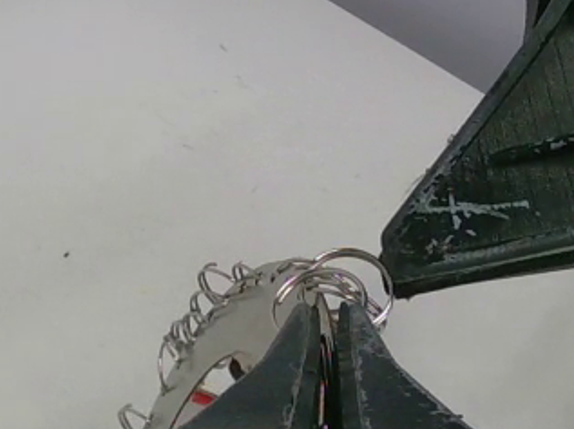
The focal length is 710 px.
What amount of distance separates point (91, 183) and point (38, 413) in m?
0.189

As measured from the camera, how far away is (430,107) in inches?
26.75

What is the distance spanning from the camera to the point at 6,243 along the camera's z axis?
1.604ft

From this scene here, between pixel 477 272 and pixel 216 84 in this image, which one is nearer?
pixel 477 272

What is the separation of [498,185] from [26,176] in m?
0.443

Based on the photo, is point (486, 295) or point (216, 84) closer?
point (486, 295)

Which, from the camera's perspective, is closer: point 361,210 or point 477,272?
point 477,272

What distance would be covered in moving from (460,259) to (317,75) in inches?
21.50

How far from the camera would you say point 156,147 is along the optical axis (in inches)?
22.75

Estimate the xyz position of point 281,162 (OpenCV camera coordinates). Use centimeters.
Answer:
(-0.4, -4.3, 59.1)

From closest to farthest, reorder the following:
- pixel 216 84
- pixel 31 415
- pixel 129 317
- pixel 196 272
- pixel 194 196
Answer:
pixel 31 415 < pixel 129 317 < pixel 196 272 < pixel 194 196 < pixel 216 84

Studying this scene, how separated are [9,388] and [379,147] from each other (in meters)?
0.356

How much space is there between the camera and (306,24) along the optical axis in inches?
29.39

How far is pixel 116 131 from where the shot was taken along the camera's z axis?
58.4cm

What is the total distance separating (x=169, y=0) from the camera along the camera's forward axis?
0.734m

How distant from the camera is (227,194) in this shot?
55.5 cm

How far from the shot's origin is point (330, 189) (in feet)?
1.899

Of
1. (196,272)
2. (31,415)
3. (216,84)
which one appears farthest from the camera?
(216,84)

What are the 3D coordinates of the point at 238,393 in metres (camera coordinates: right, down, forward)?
(-0.006, 0.024, 0.095)

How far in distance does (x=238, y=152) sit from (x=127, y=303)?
17.4 centimetres

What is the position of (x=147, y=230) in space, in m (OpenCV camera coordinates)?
(-0.099, 0.012, 0.517)

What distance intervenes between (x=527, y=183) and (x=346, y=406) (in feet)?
0.300

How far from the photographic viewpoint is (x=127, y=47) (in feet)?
2.183
